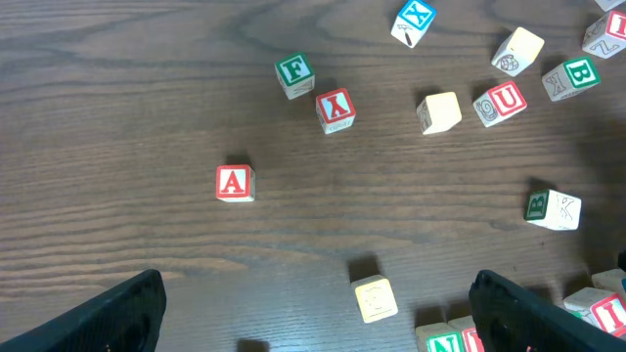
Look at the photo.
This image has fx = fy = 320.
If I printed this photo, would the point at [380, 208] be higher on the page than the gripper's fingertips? Yes
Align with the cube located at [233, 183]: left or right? Left
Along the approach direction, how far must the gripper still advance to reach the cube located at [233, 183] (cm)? 18.4cm
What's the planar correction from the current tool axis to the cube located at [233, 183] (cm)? Left 7.3cm, then down 6.0cm
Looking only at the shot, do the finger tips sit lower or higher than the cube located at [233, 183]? Lower
